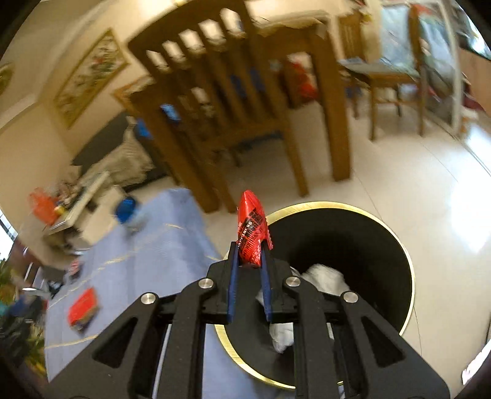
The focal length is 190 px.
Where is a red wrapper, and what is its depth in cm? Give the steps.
Pixel: (250, 229)
Endpoints: (237, 231), (267, 225)
Apparent size = √((267 − 237)² + (231 − 225)²) = 31 px
Physical size ≈ 2.1 cm
Distance from the camera = focal length × physical size ÷ apparent size = 190 × 2.1 ÷ 31 = 12.9 cm
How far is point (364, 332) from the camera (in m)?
0.044
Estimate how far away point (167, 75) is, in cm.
51.8
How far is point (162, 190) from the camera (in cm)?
146.2
